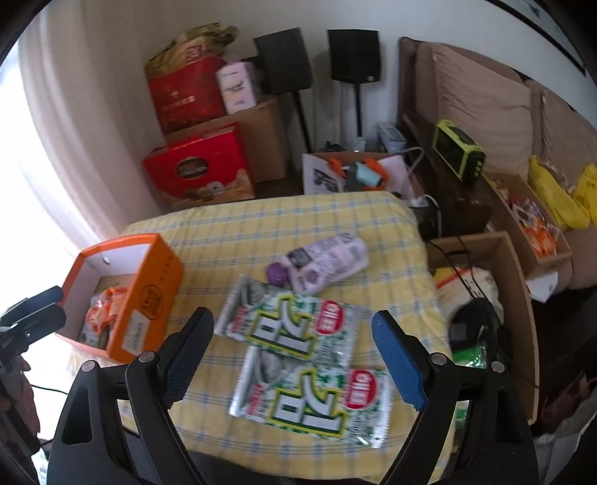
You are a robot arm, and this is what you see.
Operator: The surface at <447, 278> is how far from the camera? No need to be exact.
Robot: 0.40 m
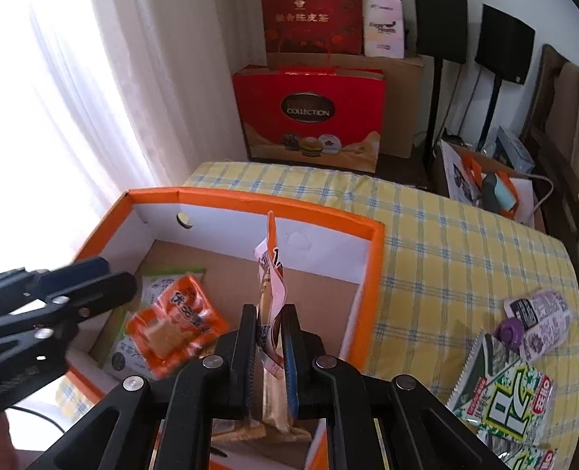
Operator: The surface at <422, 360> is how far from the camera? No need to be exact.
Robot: 0.17 m
